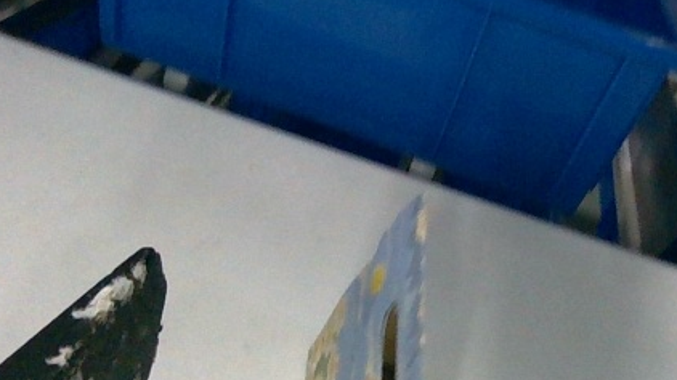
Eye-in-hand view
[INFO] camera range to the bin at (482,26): 452 mm
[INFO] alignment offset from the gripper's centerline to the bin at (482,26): 63 mm right / 102 mm down
